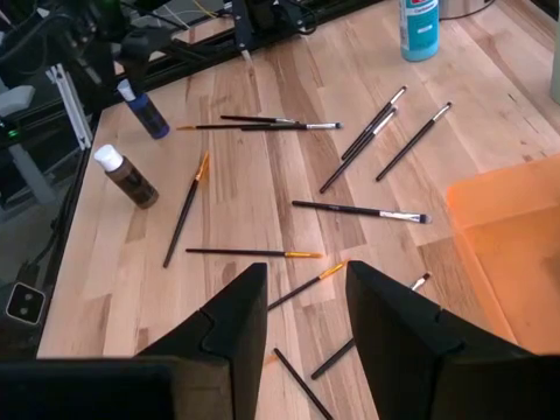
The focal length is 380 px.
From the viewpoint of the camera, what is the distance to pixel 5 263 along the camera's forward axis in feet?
5.71

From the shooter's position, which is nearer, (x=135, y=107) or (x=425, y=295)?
(x=425, y=295)

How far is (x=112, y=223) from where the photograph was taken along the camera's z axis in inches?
20.87

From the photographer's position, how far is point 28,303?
448 mm

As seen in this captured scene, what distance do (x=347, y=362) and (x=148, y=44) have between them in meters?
0.42

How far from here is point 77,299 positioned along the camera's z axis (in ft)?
1.53

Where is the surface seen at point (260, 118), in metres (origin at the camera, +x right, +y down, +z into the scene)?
(-0.028, -0.134, 0.555)

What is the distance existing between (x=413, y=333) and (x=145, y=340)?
1.297 ft

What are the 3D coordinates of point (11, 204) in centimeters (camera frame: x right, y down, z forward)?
(-90.8, -1.8, 126.4)

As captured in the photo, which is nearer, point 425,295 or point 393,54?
point 425,295

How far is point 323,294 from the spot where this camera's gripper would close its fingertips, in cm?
27.2

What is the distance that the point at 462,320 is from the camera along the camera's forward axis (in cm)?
7.0

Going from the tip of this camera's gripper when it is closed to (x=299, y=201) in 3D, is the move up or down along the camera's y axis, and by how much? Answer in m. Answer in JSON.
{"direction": "up", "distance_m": 0.029}

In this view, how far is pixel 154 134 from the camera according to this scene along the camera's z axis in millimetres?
601

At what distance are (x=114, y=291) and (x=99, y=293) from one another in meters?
0.02

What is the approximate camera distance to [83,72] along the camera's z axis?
26.51 inches

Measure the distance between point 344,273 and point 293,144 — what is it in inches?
8.06

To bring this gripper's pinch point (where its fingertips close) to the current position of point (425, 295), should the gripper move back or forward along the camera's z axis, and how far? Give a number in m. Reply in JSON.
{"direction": "forward", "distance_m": 0.231}

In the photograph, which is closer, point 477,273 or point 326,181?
point 477,273

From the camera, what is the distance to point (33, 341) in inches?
17.62

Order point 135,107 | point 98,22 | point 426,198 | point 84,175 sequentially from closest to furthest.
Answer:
1. point 426,198
2. point 98,22
3. point 135,107
4. point 84,175

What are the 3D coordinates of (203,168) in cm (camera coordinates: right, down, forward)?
(-10.7, -5.8, 53.0)

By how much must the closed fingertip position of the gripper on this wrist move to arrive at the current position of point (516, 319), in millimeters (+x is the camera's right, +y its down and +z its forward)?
(182, 70, 197)

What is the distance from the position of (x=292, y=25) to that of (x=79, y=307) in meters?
0.55

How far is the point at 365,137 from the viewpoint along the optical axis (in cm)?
47.1

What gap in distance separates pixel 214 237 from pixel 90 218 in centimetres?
22.0

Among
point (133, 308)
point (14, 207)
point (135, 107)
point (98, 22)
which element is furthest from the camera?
point (14, 207)
